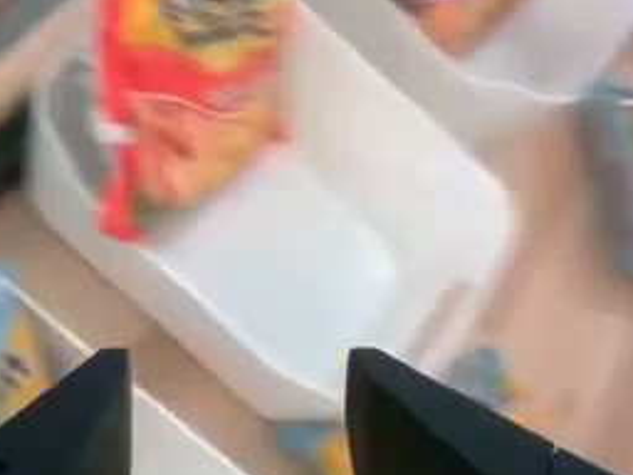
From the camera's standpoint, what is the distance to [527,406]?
1.506 ft

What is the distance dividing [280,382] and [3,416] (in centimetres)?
12.8

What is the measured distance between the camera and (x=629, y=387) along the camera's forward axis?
19.65 inches

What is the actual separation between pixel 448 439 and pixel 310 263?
0.341 meters

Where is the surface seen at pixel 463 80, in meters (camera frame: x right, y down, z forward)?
(0.075, -0.083, 0.446)

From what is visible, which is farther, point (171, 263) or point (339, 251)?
point (339, 251)

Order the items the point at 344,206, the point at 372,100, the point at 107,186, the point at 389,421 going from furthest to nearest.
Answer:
the point at 344,206, the point at 372,100, the point at 107,186, the point at 389,421

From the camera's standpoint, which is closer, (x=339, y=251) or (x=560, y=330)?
(x=339, y=251)

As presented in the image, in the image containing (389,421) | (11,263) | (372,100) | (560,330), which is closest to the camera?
(389,421)

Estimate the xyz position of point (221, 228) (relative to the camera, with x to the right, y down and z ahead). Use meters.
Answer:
(-0.049, -0.004, 0.405)

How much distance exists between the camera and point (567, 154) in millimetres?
552

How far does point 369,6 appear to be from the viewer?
45.0 centimetres

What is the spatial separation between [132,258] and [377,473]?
24.7cm

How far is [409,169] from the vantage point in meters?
0.409

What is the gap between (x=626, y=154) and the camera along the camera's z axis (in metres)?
0.535

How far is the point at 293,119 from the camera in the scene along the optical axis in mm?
424

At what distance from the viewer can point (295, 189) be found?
0.434 m

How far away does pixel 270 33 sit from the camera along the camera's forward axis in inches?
14.20

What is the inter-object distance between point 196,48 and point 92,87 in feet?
0.149

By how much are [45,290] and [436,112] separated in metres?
0.245

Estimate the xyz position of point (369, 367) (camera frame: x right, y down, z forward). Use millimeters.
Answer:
(6, 16, 102)

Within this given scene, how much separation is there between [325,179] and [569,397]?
7.21 inches

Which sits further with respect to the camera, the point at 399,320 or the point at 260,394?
the point at 399,320
